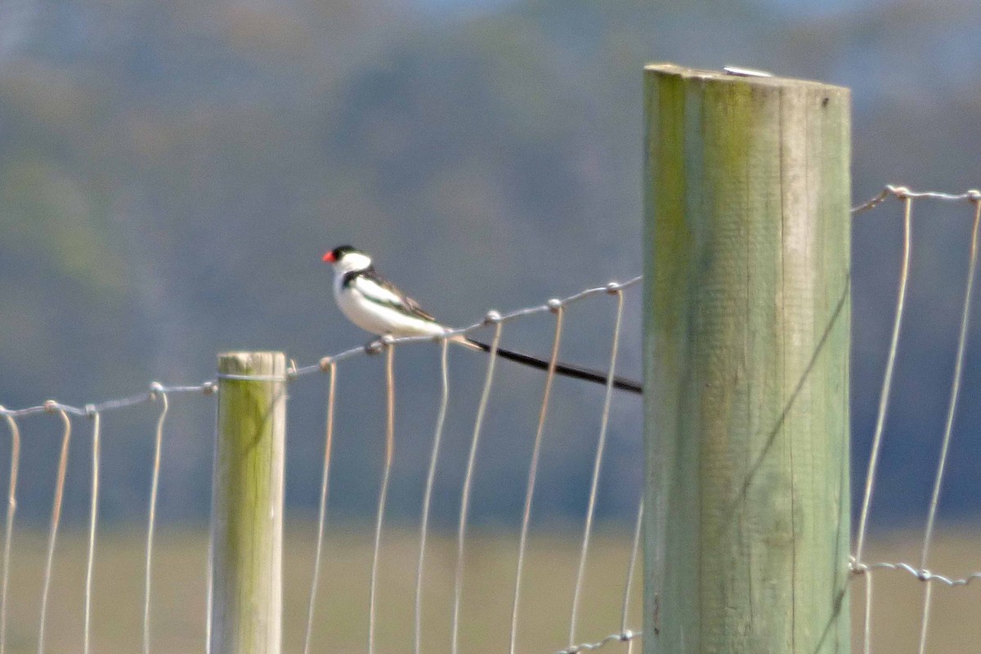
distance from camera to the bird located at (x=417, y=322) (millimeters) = 1305
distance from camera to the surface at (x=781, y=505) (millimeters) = 518
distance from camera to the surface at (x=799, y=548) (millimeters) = 519
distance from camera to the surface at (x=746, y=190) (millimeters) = 518
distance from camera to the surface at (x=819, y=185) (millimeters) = 521
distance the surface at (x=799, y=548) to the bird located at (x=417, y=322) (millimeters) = 800
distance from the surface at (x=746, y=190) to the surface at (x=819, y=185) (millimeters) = 21
